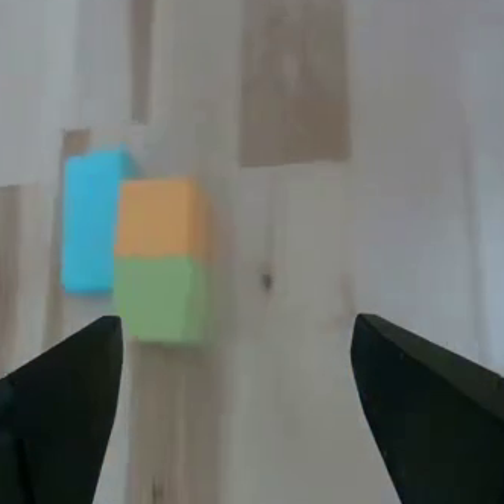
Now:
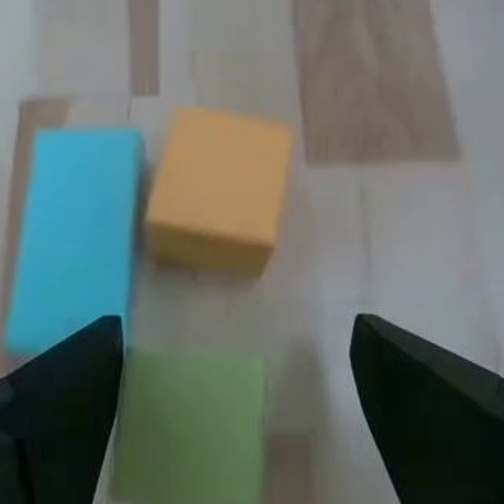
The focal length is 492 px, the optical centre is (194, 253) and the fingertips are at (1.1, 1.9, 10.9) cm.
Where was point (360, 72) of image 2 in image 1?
[284, 86]
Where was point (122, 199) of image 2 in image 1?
[113, 210]
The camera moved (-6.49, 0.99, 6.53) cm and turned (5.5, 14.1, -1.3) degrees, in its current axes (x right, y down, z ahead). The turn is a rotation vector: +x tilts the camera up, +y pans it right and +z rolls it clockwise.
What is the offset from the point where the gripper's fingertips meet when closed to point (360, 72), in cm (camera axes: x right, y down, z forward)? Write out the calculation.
Same point in image 1: (284, 86)
Lens distortion: small
Corrected for the turn = (284, 86) rotated by (-5.5, -14.1, 1.3) degrees = (164, 140)
Parallax in x = 164 − 360 = -196 px
Pixels from centre = 164 − 194 = -30 px
Depth = (focal length × move right − pixels from centre × move ahead) ÷ parallax = (492 × (-6.49) − (-30) × 6.53) ÷ (-196) = (-3193.08 − (-195.9)) ÷ (-196) = -2997.18 ÷ (-196) = 15.3 cm
Right of the camera = (x − centre x) × depth ÷ focal length = (360 − 194) × 15.3 ÷ 492 = 5.2 cm
Down from the camera = (y − centre y) × depth ÷ focal length = (72 − 253) × 15.3 ÷ 492 = -5.6 cm
Offset = (right, down, depth) − fingertips = (5.2, -5.6, 15.3) − (1.1, 1.9, 10.9) = (4.1, -7.5, 4.4) cm
Between the fingers? no
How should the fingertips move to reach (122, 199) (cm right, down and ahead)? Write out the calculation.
Same point in image 1: (113, 210)
Lens distortion: small
Corrected for the turn = (113, 210) rotated by (-5.5, -14.1, 1.3) degrees = (-18, 253)
Parallax in x = -18 − 122 = -140 px
Pixels from centre = -18 − 194 = -212 px
Depth = (focal length × move right − pixels from centre × move ahead) ÷ parallax = (492 × (-6.49) − (-212) × 6.53) ÷ (-140) = (-3193.08 − (-1384.36)) ÷ (-140) = -1808.72 ÷ (-140) = 12.9 cm
Right of the camera = (x − centre x) × depth ÷ focal length = (122 − 194) × 12.9 ÷ 492 = -1.9 cm
Down from the camera = (y − centre y) × depth ÷ focal length = (199 − 253) × 12.9 ÷ 492 = -1.4 cm
Offset = (right, down, depth) − fingertips = (-1.9, -1.4, 12.9) − (1.1, 1.9, 10.9) = (-3.0, -3.3, 2.0) cm
Between the fingers? no
